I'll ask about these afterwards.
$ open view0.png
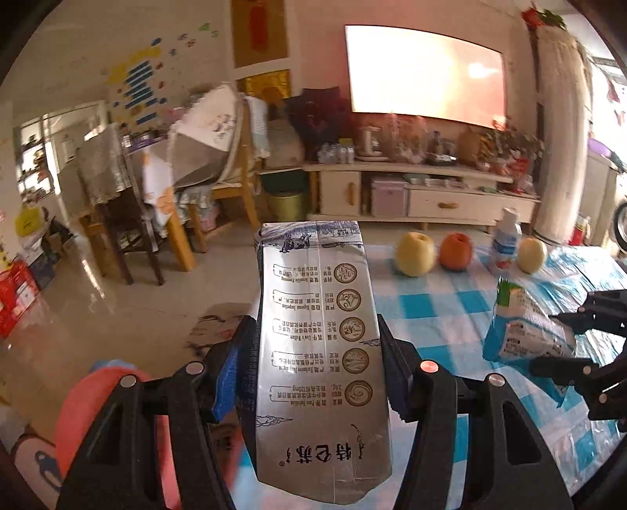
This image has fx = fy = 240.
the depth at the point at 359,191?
141.2cm.

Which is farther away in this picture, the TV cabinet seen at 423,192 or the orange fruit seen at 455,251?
The TV cabinet.

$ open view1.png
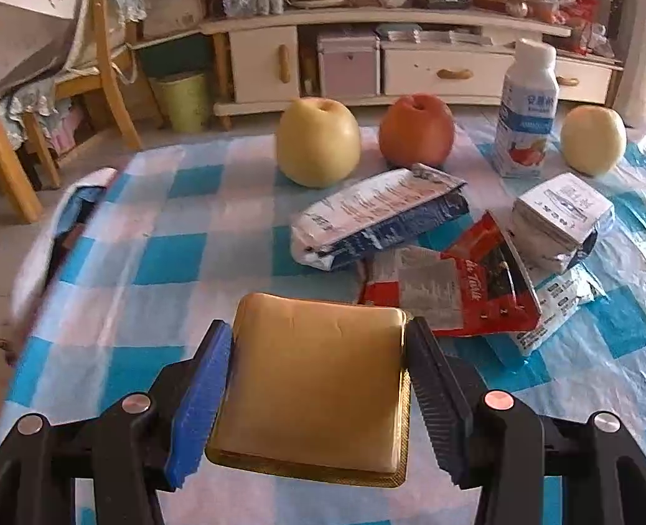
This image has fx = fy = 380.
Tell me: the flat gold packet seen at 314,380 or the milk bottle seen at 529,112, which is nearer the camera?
The flat gold packet.

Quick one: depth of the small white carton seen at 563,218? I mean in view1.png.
22.0cm.

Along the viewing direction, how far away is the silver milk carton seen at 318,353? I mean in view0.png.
9.4cm.

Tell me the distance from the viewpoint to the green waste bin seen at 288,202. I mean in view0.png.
155.2cm.

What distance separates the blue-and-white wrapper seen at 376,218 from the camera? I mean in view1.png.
26.0cm.

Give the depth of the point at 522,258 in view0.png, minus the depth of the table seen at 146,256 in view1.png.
9.2cm.

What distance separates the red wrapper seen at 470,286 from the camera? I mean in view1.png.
21.7cm.

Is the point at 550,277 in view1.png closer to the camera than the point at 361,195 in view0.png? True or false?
True.

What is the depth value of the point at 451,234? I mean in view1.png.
29.0cm.

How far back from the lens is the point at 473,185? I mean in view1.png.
33.8cm.

